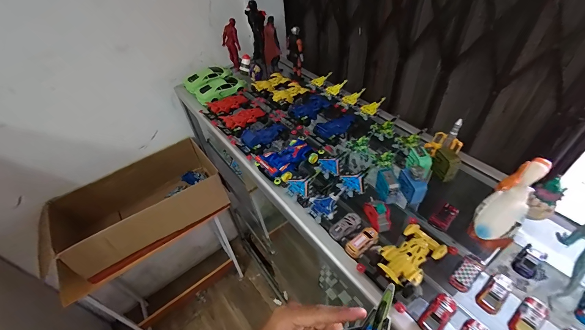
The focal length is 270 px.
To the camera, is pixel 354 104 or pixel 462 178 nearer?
pixel 354 104

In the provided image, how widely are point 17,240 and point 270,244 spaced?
1080mm

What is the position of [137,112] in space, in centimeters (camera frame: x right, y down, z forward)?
(-65.2, -22.2, 115.4)

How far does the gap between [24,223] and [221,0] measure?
1.085 meters

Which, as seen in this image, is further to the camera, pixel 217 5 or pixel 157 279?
pixel 157 279

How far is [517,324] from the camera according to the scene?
1.202 ft

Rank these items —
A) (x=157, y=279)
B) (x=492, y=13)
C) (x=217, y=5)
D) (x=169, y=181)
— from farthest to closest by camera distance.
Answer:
(x=157, y=279)
(x=169, y=181)
(x=217, y=5)
(x=492, y=13)

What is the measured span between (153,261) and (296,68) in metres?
1.199

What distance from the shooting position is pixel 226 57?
1.087 m

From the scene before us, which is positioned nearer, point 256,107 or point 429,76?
point 256,107

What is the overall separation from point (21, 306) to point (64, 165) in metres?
0.679

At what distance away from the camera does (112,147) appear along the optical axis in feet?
3.704

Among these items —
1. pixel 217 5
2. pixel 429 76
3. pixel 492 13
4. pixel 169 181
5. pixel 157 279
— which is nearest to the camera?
pixel 492 13

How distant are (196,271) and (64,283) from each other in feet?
2.984

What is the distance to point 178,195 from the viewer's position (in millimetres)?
925

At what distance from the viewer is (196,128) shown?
109.2 cm

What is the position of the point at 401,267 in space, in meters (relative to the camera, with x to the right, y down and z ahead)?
(0.165, 0.154, 0.413)

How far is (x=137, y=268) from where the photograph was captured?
1.361 metres

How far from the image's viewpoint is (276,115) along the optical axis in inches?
29.50

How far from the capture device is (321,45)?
1115 millimetres

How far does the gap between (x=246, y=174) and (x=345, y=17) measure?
660 mm

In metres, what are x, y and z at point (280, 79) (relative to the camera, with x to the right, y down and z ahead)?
(-0.036, -0.270, 0.862)

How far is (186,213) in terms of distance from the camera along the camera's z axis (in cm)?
97.8
